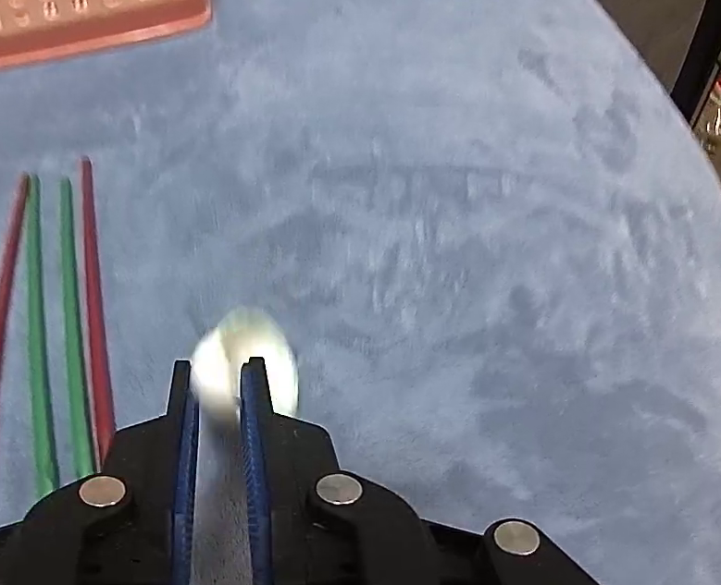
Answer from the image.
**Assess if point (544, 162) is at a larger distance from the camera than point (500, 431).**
Yes.

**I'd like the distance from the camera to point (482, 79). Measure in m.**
0.30 metres.

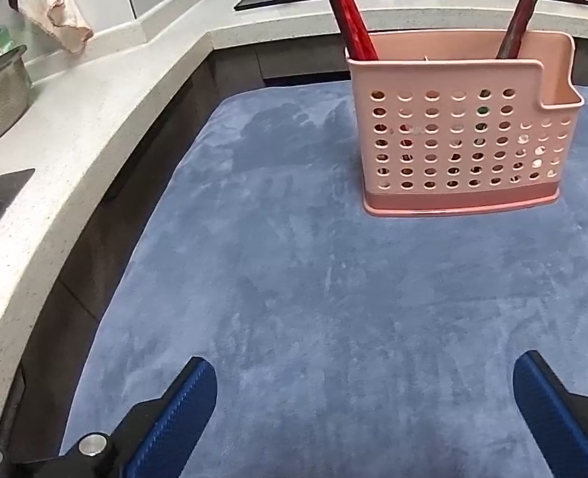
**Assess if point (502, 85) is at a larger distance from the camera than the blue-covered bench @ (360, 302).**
No.

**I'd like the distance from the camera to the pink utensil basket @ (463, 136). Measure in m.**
0.28 metres.

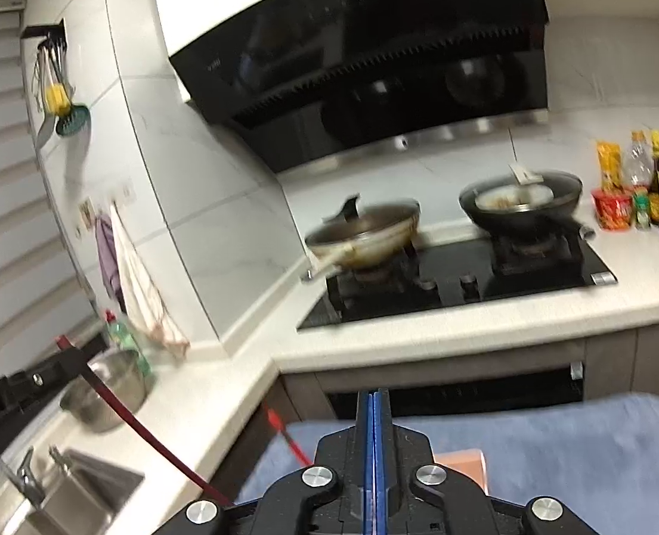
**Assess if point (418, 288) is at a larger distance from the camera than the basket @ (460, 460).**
Yes.

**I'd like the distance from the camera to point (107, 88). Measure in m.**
0.71 metres.

